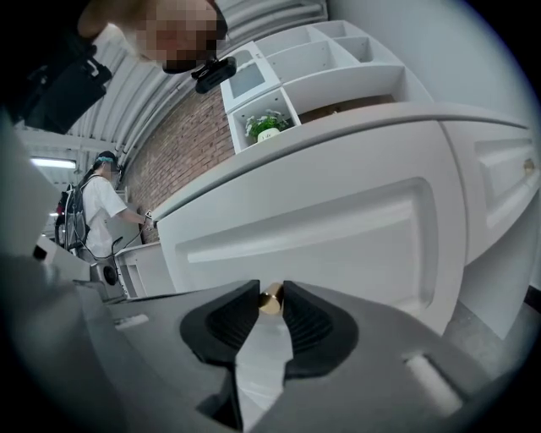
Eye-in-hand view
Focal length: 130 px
Of the green plant at pixel (269, 127) and the small brass knob at pixel (271, 300), which lies nearer to the camera?
The small brass knob
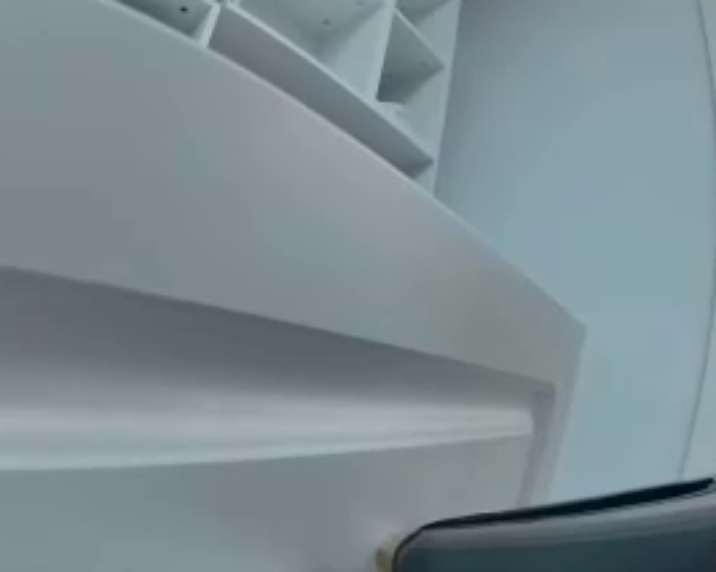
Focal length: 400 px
Of pixel (698, 439) and pixel (261, 409), which lies nearer to the camera?
Pixel (261, 409)
